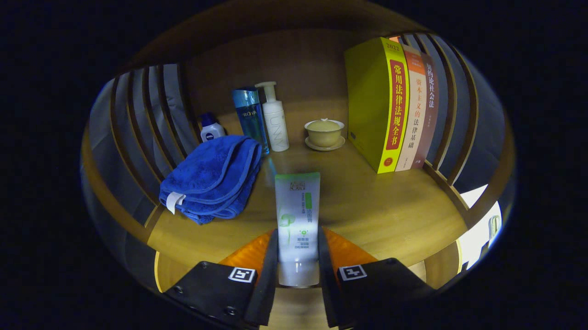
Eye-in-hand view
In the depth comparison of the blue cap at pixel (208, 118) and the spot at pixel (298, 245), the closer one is the spot at pixel (298, 245).
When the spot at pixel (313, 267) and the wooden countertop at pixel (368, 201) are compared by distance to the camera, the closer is the spot at pixel (313, 267).
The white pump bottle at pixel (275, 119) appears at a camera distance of 32.1 cm.
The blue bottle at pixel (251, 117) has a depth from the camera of 29.1 cm.
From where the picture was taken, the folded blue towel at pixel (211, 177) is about 19.7 cm away.
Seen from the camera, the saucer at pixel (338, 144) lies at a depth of 33.3 cm.
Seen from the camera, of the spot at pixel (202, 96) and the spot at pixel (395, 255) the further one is the spot at pixel (202, 96).
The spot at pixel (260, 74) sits 28.4 cm from the camera.
